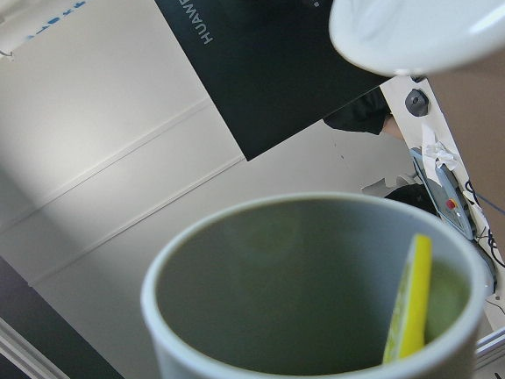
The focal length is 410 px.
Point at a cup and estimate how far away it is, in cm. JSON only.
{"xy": [273, 293], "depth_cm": 13.7}
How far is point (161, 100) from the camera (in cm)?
260.9
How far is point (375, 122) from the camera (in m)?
1.792
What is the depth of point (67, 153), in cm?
267.0
